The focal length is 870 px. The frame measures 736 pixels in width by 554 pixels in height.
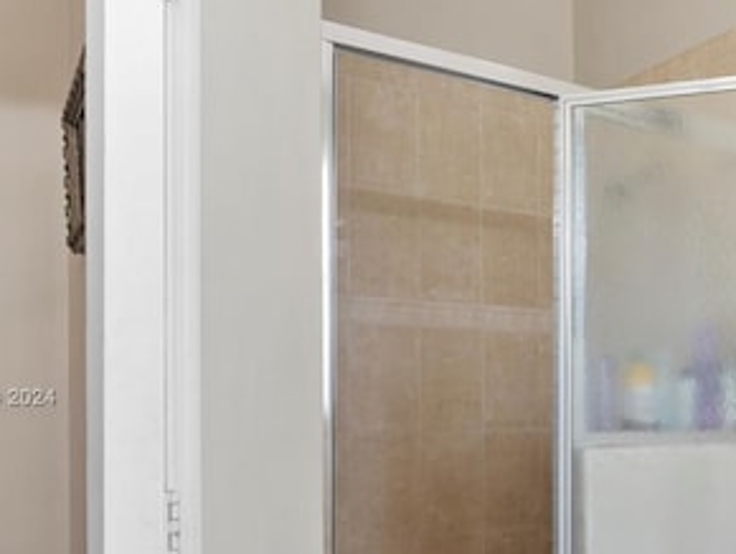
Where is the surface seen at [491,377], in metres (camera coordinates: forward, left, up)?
(2.59, -0.37, -0.30)

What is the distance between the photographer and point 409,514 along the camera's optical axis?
245 centimetres

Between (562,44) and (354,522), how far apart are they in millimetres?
1706

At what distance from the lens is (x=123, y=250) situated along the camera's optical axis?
752mm

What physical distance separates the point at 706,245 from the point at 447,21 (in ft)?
4.30

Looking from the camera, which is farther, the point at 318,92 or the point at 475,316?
the point at 475,316

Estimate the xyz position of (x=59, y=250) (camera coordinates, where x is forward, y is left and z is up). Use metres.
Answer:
(2.44, 0.76, 0.05)

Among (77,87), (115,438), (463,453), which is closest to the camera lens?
(115,438)

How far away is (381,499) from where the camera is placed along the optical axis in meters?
2.42

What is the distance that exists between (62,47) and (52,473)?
3.57ft

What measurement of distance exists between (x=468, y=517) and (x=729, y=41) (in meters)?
1.52

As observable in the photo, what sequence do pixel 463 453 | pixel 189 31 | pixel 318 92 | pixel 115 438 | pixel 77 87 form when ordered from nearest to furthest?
1. pixel 115 438
2. pixel 189 31
3. pixel 318 92
4. pixel 77 87
5. pixel 463 453

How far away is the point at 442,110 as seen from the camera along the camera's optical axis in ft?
8.50

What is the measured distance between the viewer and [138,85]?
78cm

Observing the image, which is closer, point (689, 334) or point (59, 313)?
point (689, 334)

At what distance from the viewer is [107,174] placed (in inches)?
29.9

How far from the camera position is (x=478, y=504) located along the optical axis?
2533mm

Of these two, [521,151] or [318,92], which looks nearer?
[318,92]

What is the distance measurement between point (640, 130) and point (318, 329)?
0.84 metres

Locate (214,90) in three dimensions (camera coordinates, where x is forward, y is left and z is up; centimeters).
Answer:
(114, 17, 22)

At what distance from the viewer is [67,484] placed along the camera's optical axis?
93.1 inches

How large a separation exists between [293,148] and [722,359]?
0.95 metres

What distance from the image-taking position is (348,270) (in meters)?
2.41
